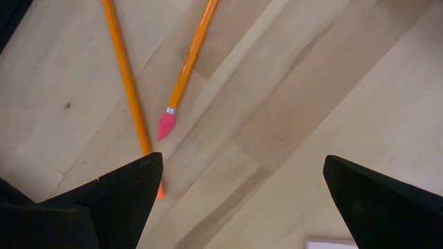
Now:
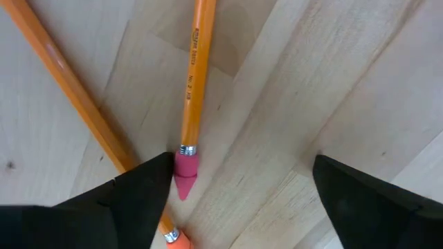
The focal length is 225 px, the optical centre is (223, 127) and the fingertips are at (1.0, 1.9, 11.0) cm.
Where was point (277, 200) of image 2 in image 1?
[219, 161]
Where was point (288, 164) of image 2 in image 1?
[229, 136]
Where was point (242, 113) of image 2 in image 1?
[206, 102]
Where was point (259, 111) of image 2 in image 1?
[215, 102]
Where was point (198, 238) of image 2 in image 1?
[167, 180]
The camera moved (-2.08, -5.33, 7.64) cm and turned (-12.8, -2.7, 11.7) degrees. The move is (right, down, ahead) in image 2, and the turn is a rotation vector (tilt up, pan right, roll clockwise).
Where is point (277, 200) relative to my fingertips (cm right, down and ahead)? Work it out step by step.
Match in image 1: (219, 161)
Lens distortion: small
Without the rotation = (219, 161) rotated by (12.8, 2.7, -11.7) degrees = (231, 110)
Parallax in y = 110 - 200 = -90 px
Pixels from centre = 110 - 127 = -17 px
Depth = (focal length * move down - pixels from centre * move ahead) / parallax = (225 * (-5.33) - (-17) * 7.64) / (-90) = (-1199.25 - (-129.88)) / (-90) = -1069.37 / (-90) = 11.9 cm
Right of the camera = (x - centre x) * depth / focal length = (277 - 223) * 11.9 / 225 = 2.9 cm
Down from the camera = (y - centre y) * depth / focal length = (200 - 127) * 11.9 / 225 = 3.9 cm
From the fingertips = (right, down, depth) - fingertips = (2.9, 3.9, 11.9) - (1.0, 1.9, 11.0) = (1.9, 2.0, 0.9) cm
Would the fingertips close on that exact spot? no
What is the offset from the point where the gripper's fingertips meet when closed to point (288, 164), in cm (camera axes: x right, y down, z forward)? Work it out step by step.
Match in image 1: (229, 136)
Lens distortion: small
Without the rotation = (229, 136) rotated by (12.8, 2.7, -11.7) degrees = (236, 83)
Parallax in y = 83 - 164 = -81 px
Pixels from centre = 83 - 127 = -44 px
Depth = (focal length * move down - pixels from centre * move ahead) / parallax = (225 * (-5.33) - (-44) * 7.64) / (-81) = (-1199.25 - (-336.16)) / (-81) = -863.09 / (-81) = 10.7 cm
Right of the camera = (x - centre x) * depth / focal length = (288 - 223) * 10.7 / 225 = 3.1 cm
Down from the camera = (y - centre y) * depth / focal length = (164 - 127) * 10.7 / 225 = 1.8 cm
From the fingertips = (right, down, depth) - fingertips = (3.1, 1.8, 10.7) - (1.0, 1.9, 11.0) = (2.1, -0.1, -0.3) cm
Would the fingertips close on that exact spot? maybe
